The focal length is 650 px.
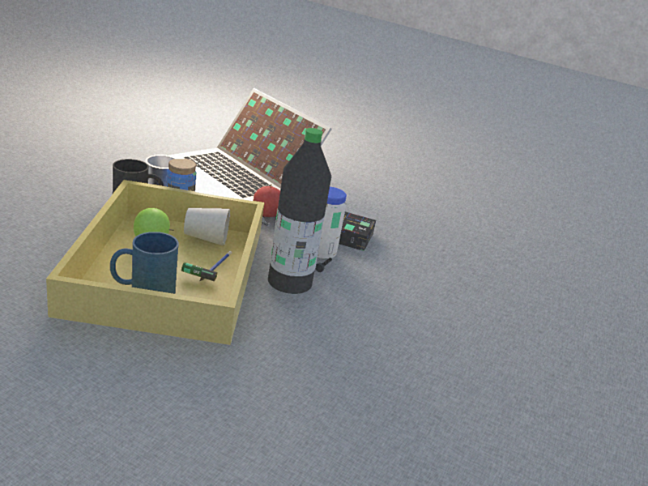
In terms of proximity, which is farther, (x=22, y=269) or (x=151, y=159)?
(x=151, y=159)

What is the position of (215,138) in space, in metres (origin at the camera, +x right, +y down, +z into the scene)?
(-0.313, -0.303, 1.889)

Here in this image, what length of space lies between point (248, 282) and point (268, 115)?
62.4cm

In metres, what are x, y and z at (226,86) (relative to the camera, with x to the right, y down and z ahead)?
(-0.352, -0.565, 2.353)

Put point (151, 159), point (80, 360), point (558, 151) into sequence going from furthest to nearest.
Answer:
point (558, 151) > point (151, 159) > point (80, 360)

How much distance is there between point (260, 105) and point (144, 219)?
0.61 m

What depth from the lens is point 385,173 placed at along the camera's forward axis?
1859 millimetres

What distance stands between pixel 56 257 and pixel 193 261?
0.25 meters

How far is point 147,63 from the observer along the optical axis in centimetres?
244.5

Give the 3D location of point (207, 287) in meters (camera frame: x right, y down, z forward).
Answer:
(-0.216, 0.082, 1.212)

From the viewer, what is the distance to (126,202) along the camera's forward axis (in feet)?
4.55

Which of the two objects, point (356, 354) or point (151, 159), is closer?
point (356, 354)

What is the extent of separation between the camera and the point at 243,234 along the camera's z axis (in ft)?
4.62

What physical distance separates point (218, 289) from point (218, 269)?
0.07 m

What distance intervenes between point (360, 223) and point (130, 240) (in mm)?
500

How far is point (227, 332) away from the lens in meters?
1.07

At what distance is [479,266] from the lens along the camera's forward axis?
1459 mm

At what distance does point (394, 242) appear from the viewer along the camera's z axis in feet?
4.91

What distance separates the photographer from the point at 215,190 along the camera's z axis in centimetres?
155.5

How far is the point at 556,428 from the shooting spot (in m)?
1.03

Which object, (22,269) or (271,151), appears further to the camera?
(271,151)

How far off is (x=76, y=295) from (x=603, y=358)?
944 mm

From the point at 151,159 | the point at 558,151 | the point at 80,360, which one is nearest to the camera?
the point at 80,360
